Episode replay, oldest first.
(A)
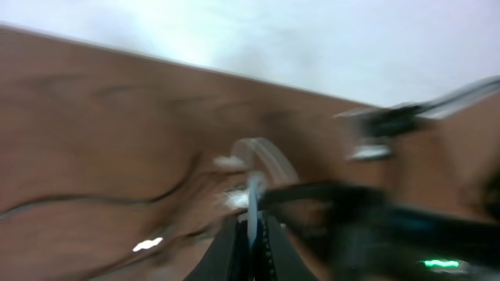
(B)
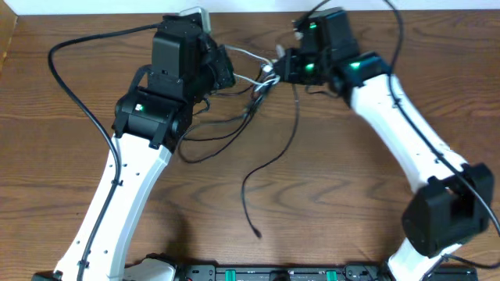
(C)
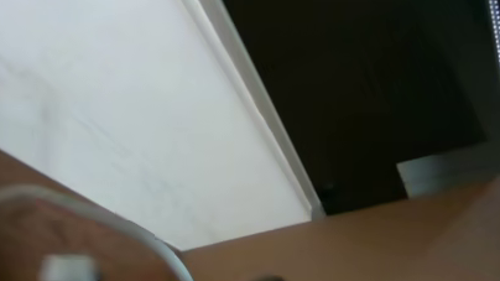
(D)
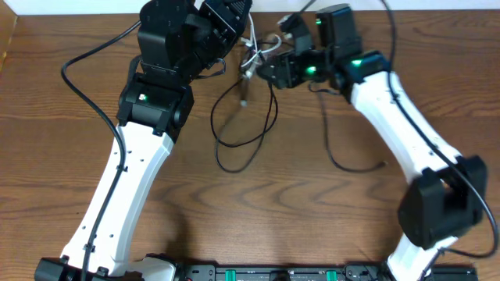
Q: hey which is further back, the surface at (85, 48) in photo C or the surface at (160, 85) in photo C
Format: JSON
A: {"estimate": "surface at (160, 85) in photo C"}
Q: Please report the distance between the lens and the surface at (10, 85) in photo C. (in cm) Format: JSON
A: {"estimate_cm": 45.0}
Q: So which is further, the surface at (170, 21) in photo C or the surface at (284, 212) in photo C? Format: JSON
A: {"estimate": "surface at (284, 212) in photo C"}
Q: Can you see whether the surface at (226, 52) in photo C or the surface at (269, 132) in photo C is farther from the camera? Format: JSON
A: {"estimate": "surface at (269, 132) in photo C"}
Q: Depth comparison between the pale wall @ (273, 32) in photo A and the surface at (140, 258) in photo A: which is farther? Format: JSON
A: {"estimate": "pale wall @ (273, 32) in photo A"}
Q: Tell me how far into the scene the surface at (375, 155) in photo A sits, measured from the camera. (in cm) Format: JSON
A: {"estimate_cm": 18.9}
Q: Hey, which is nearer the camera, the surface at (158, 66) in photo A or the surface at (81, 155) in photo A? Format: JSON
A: {"estimate": "surface at (81, 155) in photo A"}
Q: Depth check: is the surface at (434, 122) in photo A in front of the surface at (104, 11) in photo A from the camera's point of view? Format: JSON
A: {"estimate": false}
